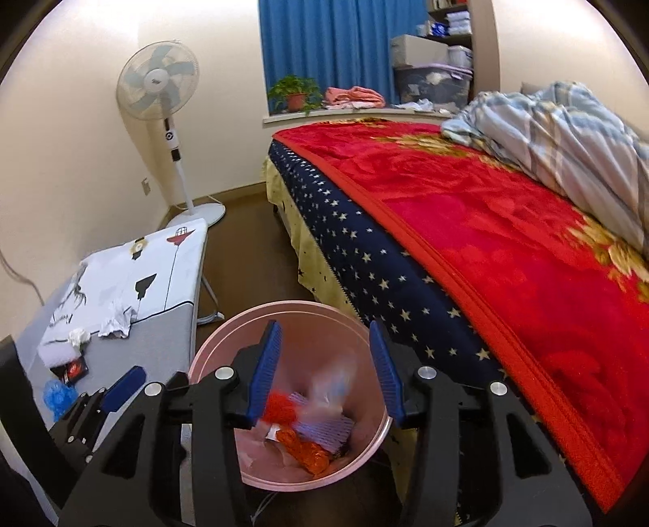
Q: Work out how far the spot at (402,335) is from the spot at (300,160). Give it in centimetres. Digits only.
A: 46.3
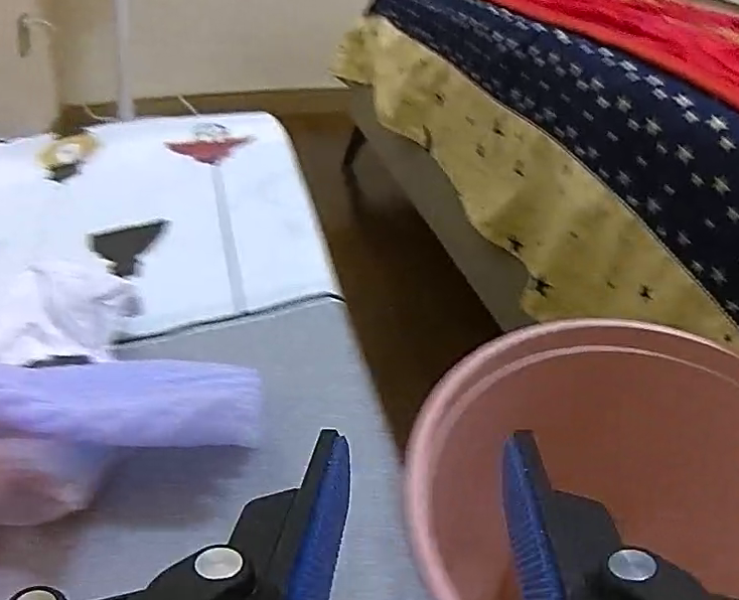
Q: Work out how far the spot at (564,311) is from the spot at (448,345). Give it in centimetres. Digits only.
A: 42.8
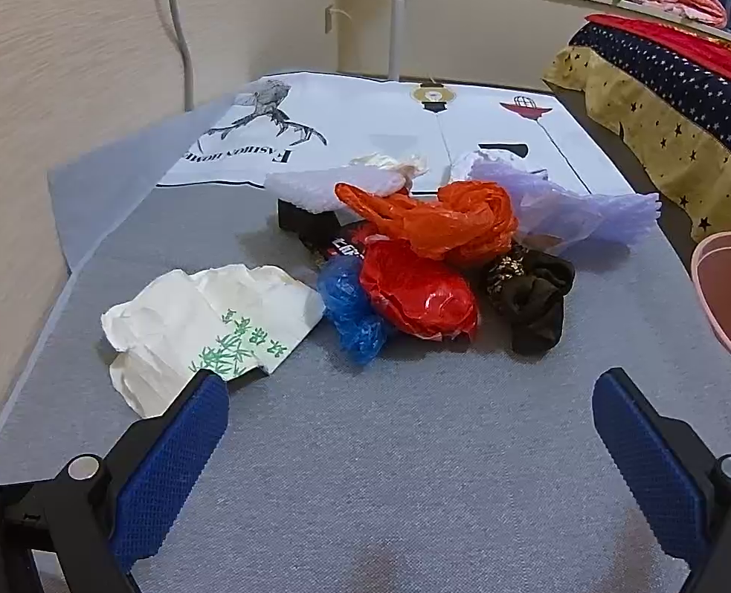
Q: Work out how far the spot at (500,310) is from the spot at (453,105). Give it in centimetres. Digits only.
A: 40.7
